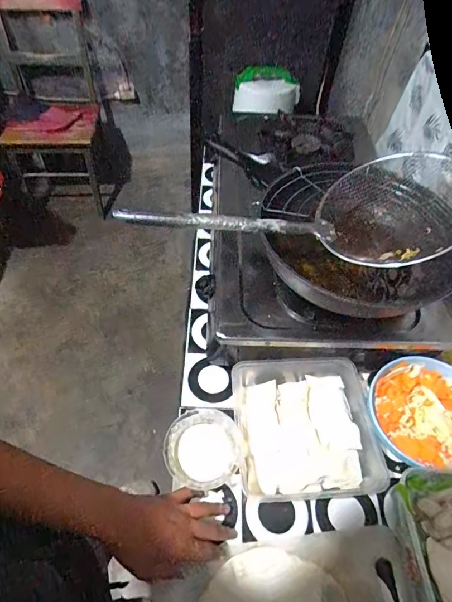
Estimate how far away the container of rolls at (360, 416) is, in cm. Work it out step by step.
Endpoints: (232, 368), (387, 486)
Real size ≈ 30.0 cm
Apparent size = √((387 − 232)² + (486 − 368)²) = 195 px
Focal length ≈ 370 px
Depth = focal length × real size ÷ apparent size = 370 × 30.0 ÷ 195 = 56.9 cm
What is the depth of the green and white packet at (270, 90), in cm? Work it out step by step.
Endpoints: (234, 91), (300, 91)
Real size ≈ 26.6 cm
Apparent size = 300 − 234 = 66 px
Depth = focal length × real size ÷ apparent size = 370 × 26.6 ÷ 66 = 149.1 cm
